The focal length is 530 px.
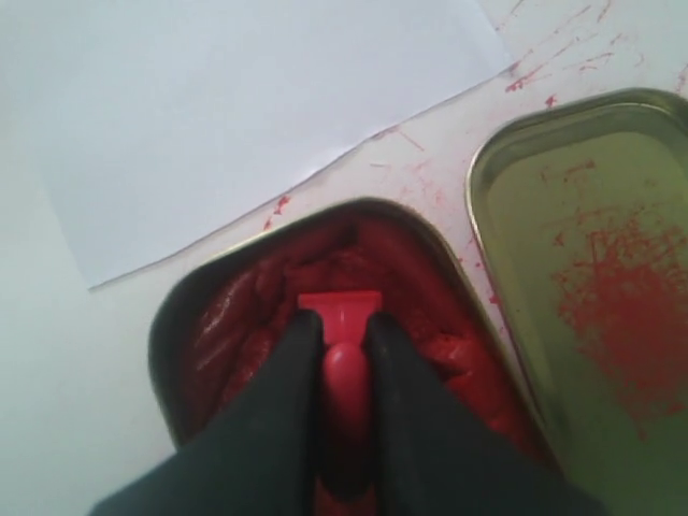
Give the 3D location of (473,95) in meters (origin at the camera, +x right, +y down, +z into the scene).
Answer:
(0.043, -0.047, 0.177)

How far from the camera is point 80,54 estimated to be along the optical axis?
17.8 centimetres

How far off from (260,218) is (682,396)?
0.134 metres

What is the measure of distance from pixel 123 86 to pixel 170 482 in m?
0.144

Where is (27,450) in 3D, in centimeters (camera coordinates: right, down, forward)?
(-8.8, 6.0, 14.9)

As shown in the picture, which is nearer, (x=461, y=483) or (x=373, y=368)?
(x=461, y=483)

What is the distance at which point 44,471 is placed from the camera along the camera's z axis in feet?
0.485

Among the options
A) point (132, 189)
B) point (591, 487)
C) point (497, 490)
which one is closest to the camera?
point (497, 490)

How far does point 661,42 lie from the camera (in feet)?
0.597

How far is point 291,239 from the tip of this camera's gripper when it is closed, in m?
0.038

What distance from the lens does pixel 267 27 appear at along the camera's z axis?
0.594 ft

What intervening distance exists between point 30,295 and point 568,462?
0.532 feet

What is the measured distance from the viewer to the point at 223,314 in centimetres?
13.6

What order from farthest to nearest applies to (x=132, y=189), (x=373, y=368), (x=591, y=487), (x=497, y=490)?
1. (x=132, y=189)
2. (x=591, y=487)
3. (x=373, y=368)
4. (x=497, y=490)

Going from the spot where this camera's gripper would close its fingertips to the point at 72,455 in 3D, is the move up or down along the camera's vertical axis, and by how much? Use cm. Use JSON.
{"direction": "down", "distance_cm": 2.9}

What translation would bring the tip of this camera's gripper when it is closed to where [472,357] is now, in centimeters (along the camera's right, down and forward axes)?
(3.0, -0.4, 0.3)

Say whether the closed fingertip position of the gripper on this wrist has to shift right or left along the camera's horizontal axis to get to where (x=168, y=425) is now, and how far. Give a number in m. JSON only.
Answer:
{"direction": "left", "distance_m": 0.046}

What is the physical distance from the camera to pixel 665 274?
0.163m

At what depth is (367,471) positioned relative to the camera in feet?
0.330

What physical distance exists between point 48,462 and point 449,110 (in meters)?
0.159

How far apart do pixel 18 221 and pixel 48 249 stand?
0.013 metres

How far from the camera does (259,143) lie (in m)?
0.172

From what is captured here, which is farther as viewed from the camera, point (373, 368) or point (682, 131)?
point (682, 131)

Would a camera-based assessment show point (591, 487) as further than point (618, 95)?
No

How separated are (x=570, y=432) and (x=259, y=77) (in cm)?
14.4

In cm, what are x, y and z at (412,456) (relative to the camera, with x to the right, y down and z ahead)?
(0.9, 2.9, 6.9)

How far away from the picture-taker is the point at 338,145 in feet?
0.564
